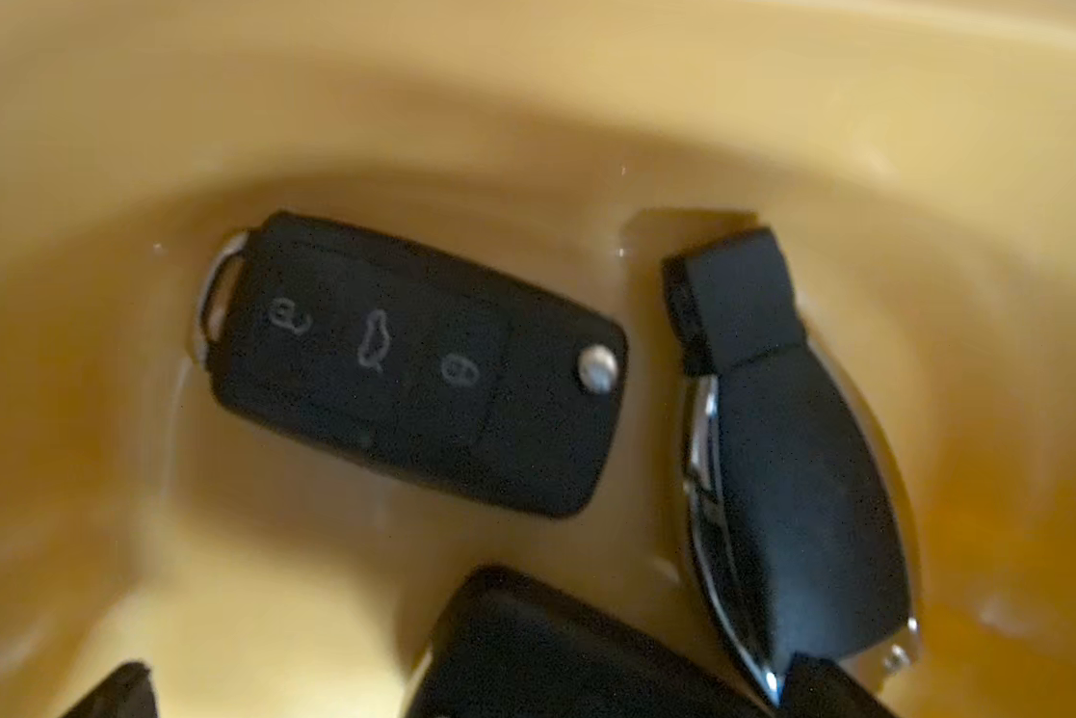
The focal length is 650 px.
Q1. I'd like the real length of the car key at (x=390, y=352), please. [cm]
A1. 7.0 centimeters

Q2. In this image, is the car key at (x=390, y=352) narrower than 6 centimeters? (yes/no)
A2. yes

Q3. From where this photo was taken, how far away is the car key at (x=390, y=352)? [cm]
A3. 10.0 centimeters

